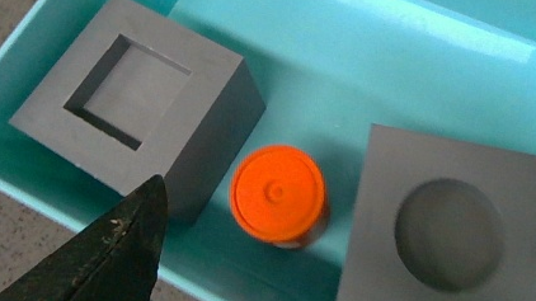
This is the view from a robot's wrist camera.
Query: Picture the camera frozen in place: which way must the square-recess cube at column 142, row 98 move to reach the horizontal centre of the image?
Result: right
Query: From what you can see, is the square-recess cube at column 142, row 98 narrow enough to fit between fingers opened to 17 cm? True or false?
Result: true
